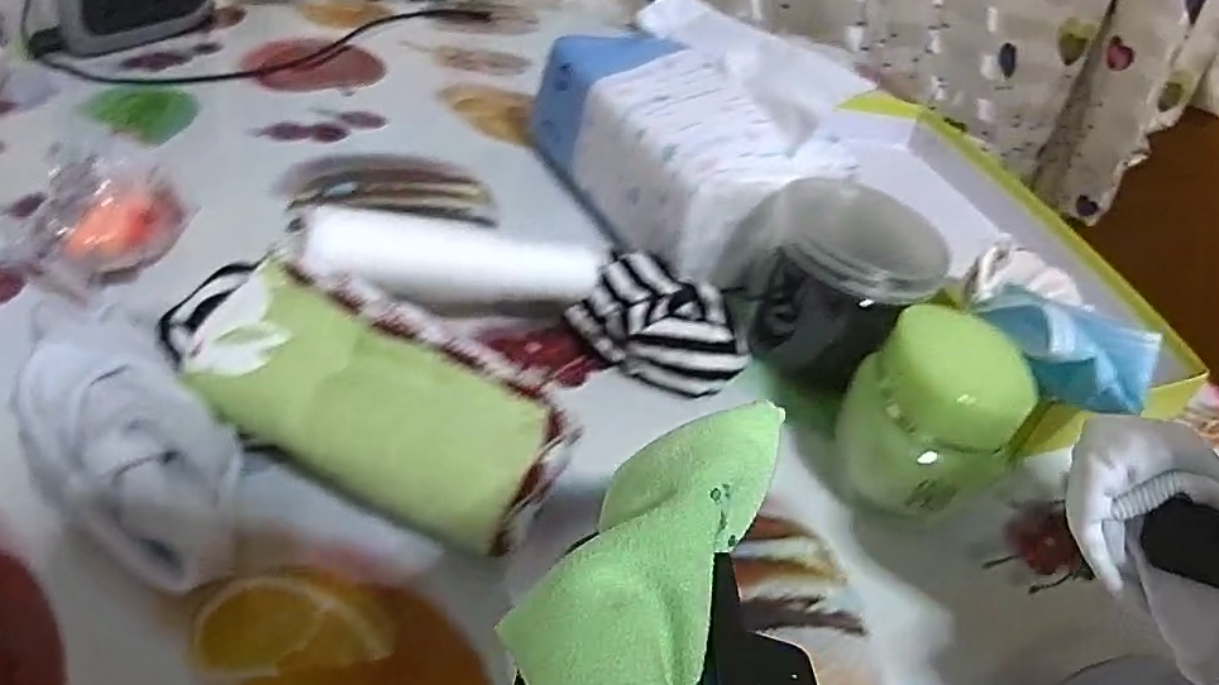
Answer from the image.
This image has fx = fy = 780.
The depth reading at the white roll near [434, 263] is 23.9 cm.
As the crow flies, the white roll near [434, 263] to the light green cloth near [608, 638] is 17.7 cm.
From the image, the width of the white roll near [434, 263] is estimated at 2.9 cm.
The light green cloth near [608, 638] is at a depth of 8.8 cm.
